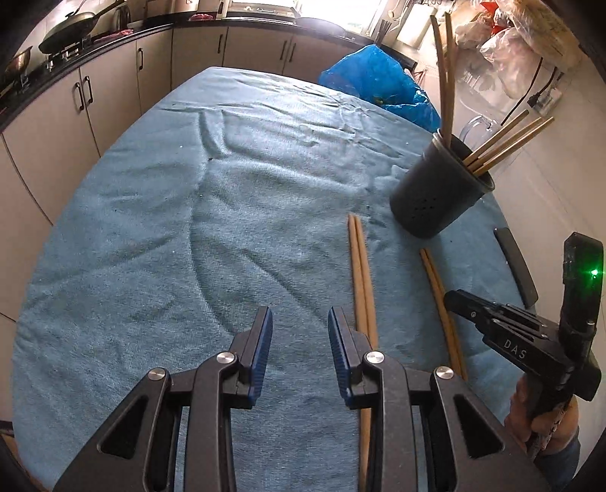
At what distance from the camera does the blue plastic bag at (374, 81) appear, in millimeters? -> 573 mm.
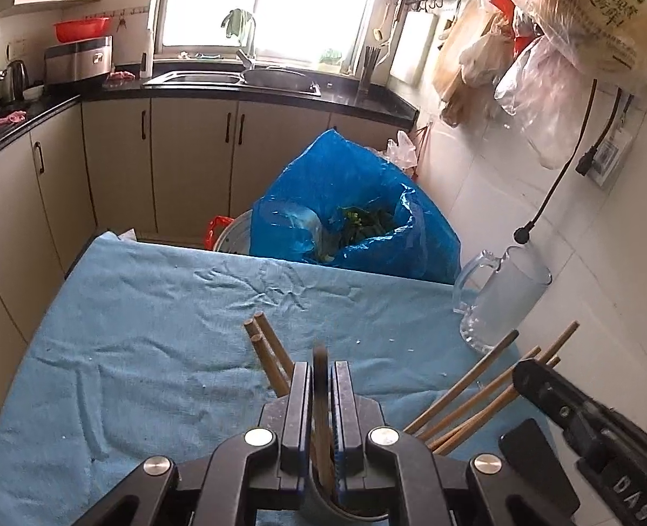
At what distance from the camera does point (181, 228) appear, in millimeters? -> 1501 mm.
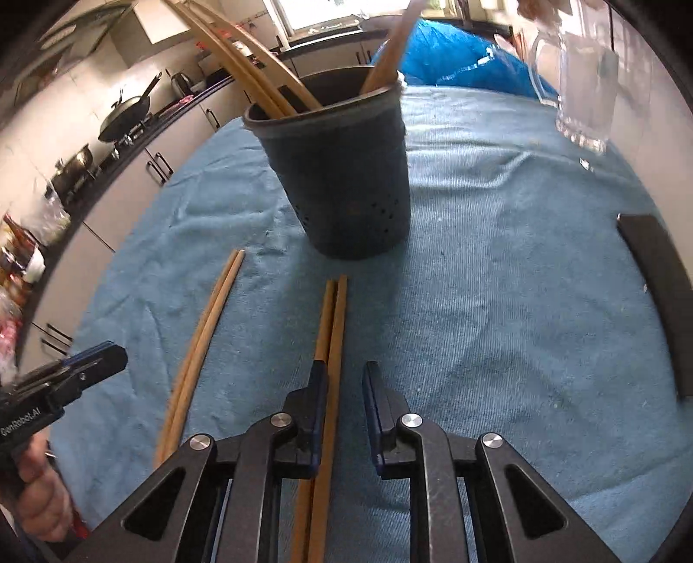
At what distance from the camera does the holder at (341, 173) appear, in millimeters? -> 109 mm.
